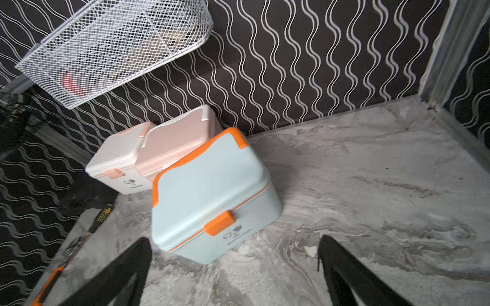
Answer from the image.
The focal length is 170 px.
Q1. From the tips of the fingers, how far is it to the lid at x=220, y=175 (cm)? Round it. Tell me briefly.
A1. roughly 20 centimeters

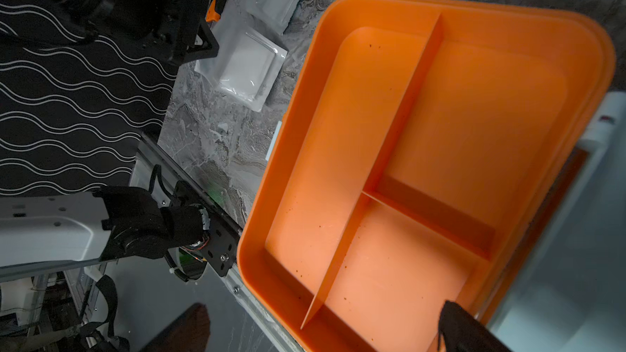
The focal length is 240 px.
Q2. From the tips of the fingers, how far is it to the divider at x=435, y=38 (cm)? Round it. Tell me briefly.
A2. roughly 15 centimeters

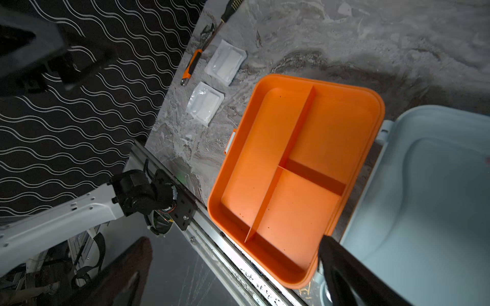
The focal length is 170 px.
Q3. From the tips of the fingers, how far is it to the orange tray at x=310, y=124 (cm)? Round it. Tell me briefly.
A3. roughly 19 centimeters

